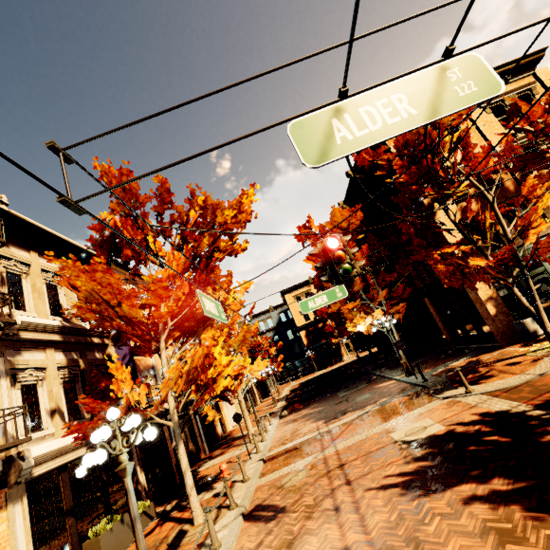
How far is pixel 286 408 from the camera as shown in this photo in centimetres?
2557

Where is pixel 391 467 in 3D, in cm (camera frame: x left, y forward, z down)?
(-293, 779, 486)

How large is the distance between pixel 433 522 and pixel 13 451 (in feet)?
31.9

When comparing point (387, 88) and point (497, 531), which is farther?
point (497, 531)

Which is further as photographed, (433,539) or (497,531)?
(433,539)

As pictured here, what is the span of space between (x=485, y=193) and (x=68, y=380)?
16987 millimetres

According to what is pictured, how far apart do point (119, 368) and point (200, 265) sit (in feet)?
14.0

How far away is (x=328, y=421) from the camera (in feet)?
49.8

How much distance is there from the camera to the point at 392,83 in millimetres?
2439

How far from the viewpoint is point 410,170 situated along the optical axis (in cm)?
1236

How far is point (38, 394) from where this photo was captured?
9490 millimetres

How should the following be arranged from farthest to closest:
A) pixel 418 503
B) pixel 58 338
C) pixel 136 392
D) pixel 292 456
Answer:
pixel 292 456
pixel 58 338
pixel 136 392
pixel 418 503

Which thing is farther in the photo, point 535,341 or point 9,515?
point 535,341

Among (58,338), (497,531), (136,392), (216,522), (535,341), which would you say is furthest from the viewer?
(535,341)

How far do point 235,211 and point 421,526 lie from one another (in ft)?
33.6

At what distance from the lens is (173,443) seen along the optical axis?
52.9ft

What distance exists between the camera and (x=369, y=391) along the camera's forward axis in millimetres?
18182

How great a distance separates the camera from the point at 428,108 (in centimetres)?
235

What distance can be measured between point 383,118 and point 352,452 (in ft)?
34.0

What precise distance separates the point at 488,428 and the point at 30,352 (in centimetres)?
1317

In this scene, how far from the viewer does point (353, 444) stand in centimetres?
1060

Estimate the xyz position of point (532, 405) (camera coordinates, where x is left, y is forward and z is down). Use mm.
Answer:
(-6580, 7785, 3318)

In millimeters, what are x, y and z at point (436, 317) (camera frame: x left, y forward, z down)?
(-10576, 19812, 2726)
